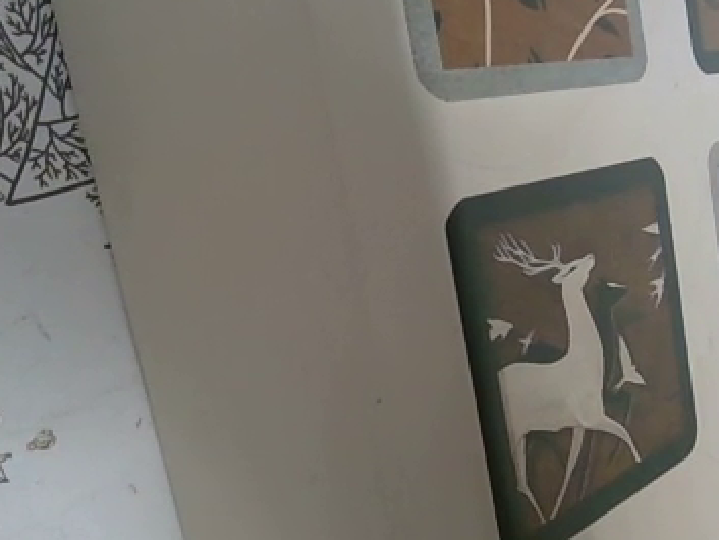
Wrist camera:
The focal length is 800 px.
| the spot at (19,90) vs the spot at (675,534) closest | the spot at (675,534) |
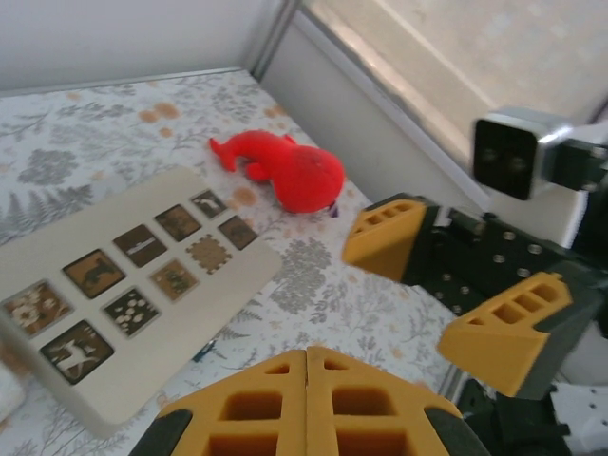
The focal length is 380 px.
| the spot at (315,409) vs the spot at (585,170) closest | the spot at (315,409) |
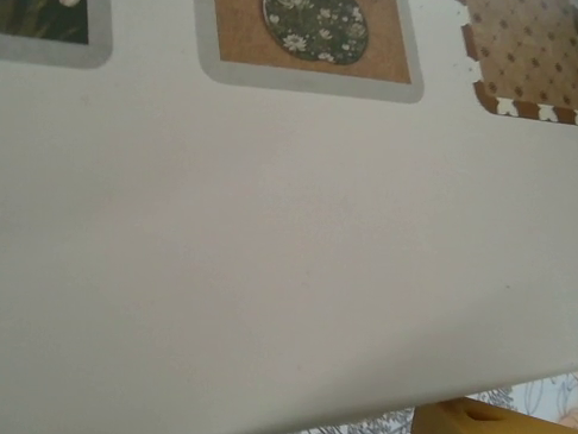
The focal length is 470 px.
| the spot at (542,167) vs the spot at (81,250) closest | the spot at (81,250) |
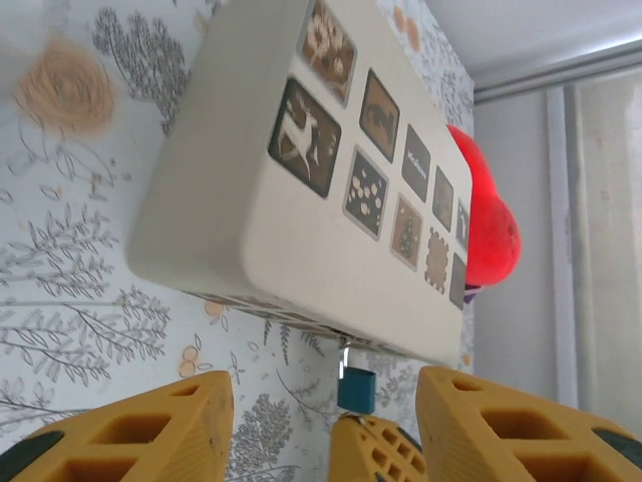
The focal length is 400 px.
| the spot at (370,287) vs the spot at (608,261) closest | the spot at (370,287) |
